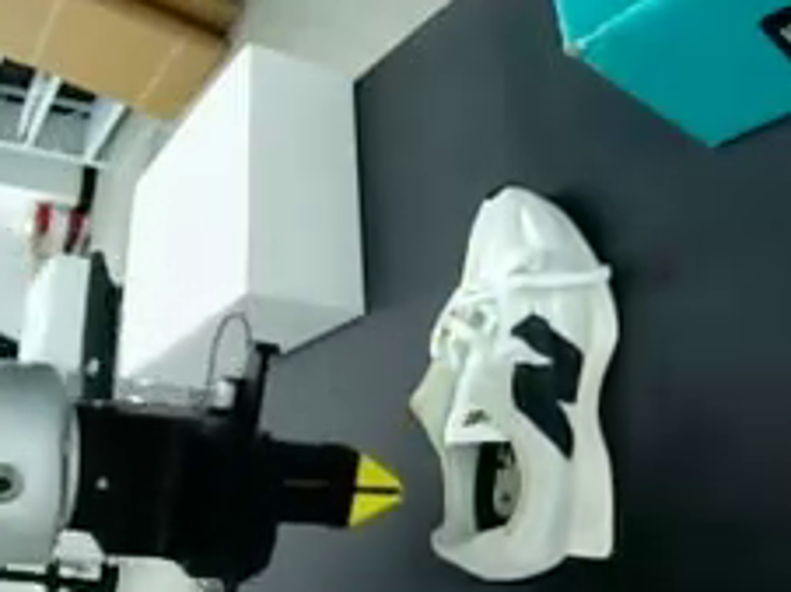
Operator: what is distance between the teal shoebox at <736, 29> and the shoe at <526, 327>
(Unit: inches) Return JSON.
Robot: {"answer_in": 9.6}
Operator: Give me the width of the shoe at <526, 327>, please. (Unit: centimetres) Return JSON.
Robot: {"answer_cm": 12.6}
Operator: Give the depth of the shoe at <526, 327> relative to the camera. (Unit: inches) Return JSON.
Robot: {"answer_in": 19.4}
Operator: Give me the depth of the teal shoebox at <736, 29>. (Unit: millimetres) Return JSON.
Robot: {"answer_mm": 322}
